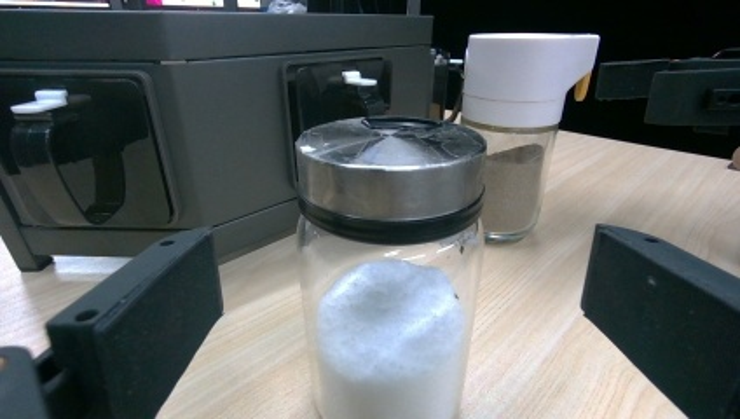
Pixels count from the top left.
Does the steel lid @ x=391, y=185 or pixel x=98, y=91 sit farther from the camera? The farther one is pixel x=98, y=91.
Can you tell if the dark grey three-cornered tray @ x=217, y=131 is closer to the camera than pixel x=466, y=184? No
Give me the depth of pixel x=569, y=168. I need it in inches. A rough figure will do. Estimated at 16 in.
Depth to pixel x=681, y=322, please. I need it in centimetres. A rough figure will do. Its depth is about 7 cm.
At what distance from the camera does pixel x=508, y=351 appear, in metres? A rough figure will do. Roughly 0.17 m.
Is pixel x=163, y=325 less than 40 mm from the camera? No
